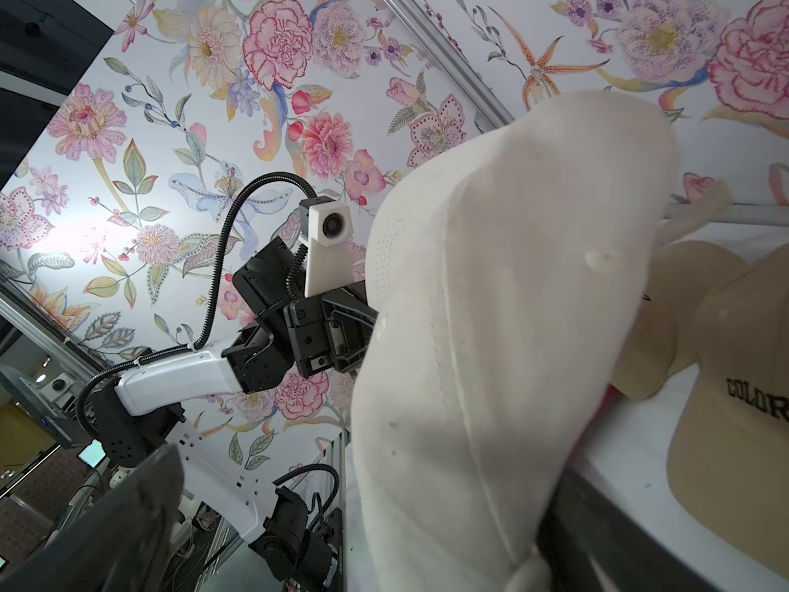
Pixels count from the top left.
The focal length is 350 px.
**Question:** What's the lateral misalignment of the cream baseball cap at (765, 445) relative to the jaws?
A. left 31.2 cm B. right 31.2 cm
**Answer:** B

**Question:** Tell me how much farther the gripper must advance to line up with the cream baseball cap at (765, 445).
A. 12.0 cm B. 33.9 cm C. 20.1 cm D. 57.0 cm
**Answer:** A

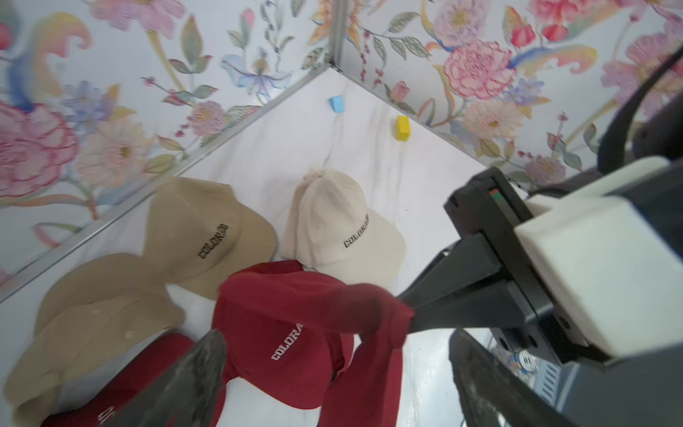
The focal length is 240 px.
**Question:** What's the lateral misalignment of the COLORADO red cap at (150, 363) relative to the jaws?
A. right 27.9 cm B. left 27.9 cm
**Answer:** B

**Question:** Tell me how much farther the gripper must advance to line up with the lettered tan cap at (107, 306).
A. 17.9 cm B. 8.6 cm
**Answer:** A

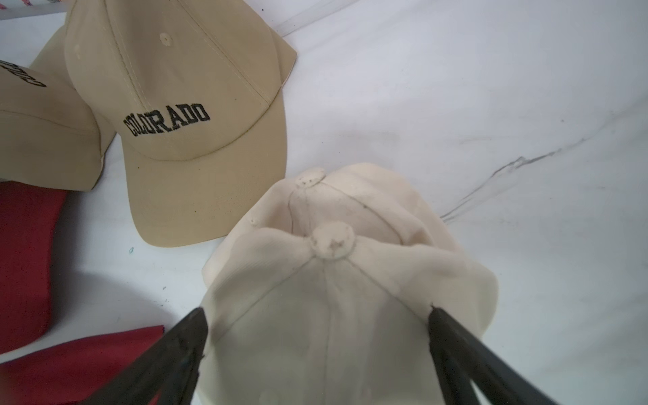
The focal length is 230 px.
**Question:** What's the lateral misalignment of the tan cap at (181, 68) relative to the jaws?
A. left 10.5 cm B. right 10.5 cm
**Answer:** A

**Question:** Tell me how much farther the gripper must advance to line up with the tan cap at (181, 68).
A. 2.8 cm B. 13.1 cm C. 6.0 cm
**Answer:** B

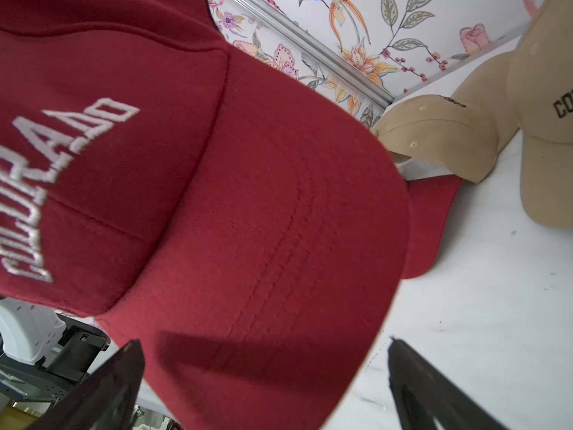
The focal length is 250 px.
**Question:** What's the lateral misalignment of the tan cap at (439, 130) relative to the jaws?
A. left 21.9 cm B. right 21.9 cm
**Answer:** B

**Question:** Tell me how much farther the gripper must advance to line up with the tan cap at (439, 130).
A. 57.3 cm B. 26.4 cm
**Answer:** B

